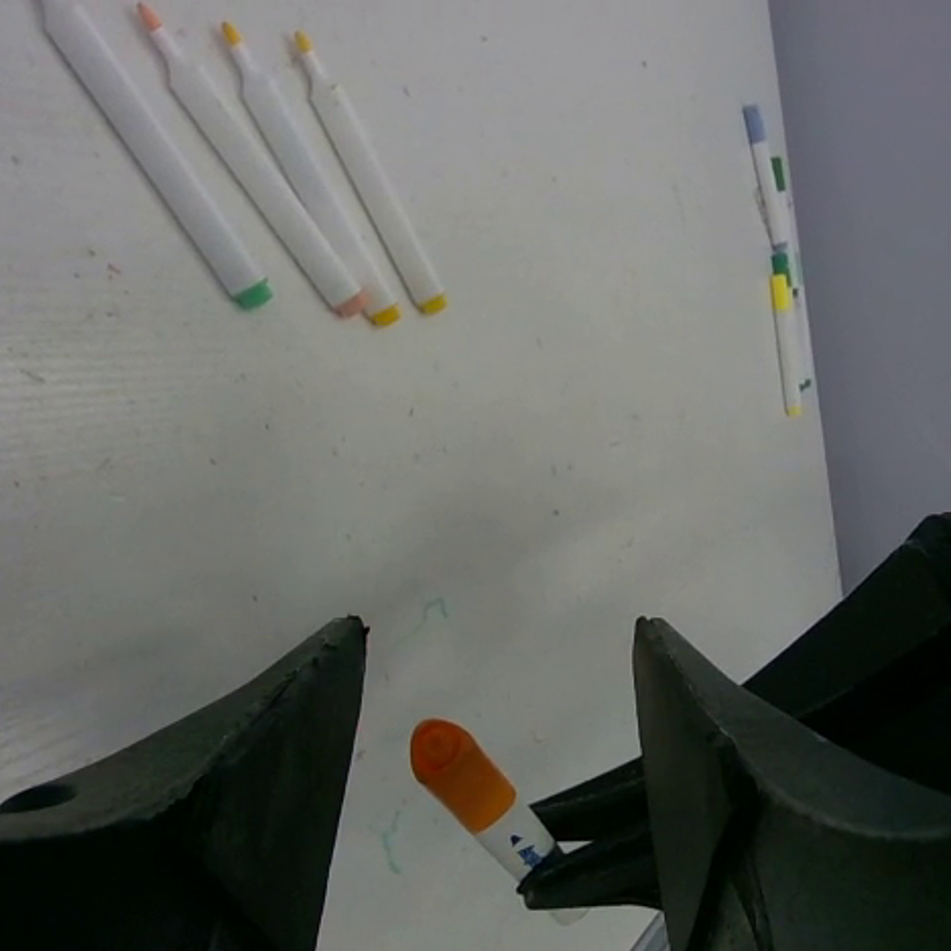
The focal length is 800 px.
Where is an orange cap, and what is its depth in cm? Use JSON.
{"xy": [448, 761], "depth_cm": 14.6}
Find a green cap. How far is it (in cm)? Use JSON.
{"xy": [252, 295], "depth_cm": 25.8}
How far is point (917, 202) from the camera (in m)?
0.727
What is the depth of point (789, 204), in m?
0.727
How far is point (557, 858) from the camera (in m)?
0.186
